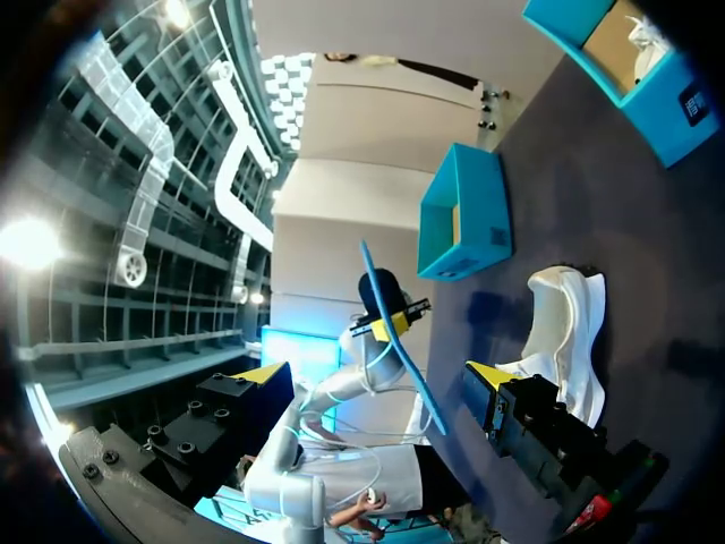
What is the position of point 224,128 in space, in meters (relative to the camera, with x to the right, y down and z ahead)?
(-3.815, -3.736, 4.138)

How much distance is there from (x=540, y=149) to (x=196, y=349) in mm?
7697

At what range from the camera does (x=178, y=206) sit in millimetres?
3706

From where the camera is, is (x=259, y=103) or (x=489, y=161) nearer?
(x=489, y=161)

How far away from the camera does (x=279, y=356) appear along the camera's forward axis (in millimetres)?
1698

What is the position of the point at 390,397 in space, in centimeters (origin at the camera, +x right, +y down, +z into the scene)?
(11.4, 112.8, 208.0)

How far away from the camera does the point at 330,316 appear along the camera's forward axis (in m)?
2.057

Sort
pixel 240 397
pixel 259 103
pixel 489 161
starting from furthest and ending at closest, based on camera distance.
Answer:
pixel 259 103
pixel 489 161
pixel 240 397

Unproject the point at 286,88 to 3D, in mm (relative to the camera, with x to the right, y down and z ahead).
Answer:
(-2210, -4549, 4049)

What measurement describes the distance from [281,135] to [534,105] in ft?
22.258

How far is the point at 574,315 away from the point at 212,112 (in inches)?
253.91

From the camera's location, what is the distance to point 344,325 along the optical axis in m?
2.070

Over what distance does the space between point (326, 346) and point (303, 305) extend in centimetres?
49.3

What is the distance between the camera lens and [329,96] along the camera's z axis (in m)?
1.789

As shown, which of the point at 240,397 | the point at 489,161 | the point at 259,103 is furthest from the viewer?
the point at 259,103

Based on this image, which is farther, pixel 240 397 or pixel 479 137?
pixel 479 137

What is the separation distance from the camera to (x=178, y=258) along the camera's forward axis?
13.871ft

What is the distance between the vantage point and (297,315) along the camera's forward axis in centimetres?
203.5

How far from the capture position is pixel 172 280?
160.62 inches

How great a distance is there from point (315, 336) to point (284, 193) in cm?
121.4

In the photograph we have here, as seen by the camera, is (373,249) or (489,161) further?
(373,249)

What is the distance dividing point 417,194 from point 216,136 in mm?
5399

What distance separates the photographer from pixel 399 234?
6.133 feet
